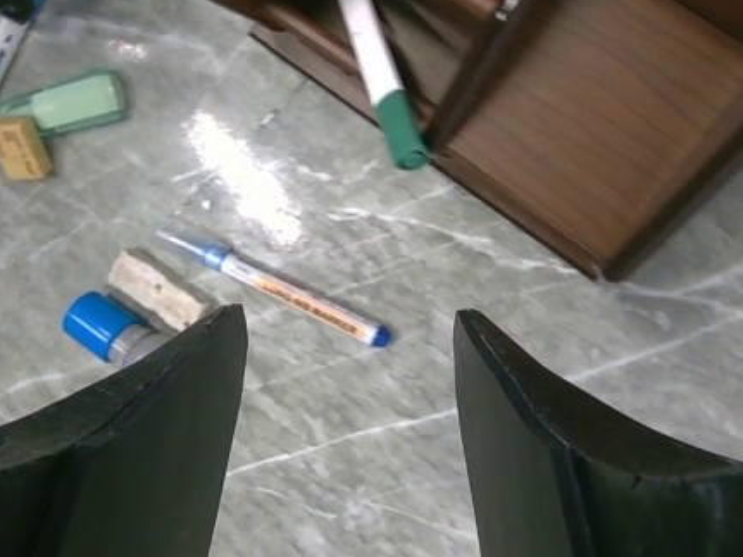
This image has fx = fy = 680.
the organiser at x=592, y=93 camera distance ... 22 cm.
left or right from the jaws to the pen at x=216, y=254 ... Left.
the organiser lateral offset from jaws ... 8 cm to the right.
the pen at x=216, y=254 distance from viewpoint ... 35 cm.
